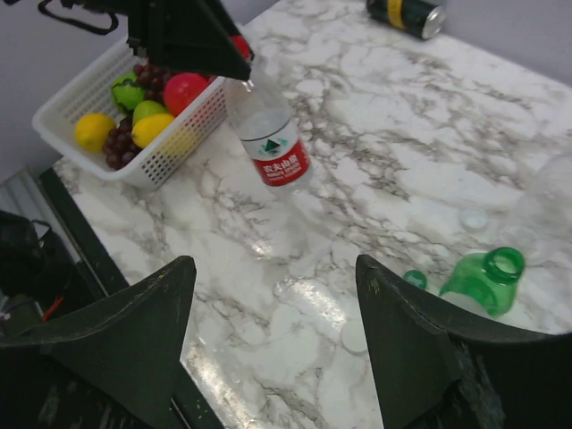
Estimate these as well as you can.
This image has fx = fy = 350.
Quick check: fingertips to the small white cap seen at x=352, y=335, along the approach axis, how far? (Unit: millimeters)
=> Roughly 81 mm ahead of the tips.
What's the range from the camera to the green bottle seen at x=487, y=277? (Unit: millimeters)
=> It's about 302 mm away.
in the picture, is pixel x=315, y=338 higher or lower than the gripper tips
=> In the picture, pixel x=315, y=338 appears lower than the gripper tips.
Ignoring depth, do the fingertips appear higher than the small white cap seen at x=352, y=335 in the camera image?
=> Yes.
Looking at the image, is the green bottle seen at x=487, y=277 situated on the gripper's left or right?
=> Right, that's it.
